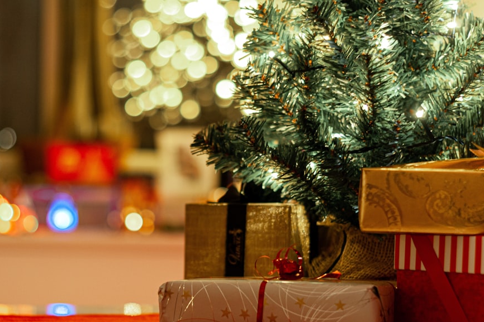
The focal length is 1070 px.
Query: Can you tell how far the black ribbon on gift at (x=235, y=231) is from the camera (m)? A rough figure will do.
Result: 1.3
Query: What margin of depth does pixel (x=240, y=204) have over pixel (x=457, y=212) (m)? A rough figure will do.
Result: 0.2
Query: Please verify whether the lens is less than 2.3 m from the gold wrapped gift box at (x=255, y=235).
Result: yes
Query: checking depth order, pixel (x=232, y=239) or pixel (x=409, y=173) nearer the camera?
Result: pixel (x=409, y=173)
Query: what depth is the burlap tree base wrap at
(in m) A rough figure will do.
Result: 1.3
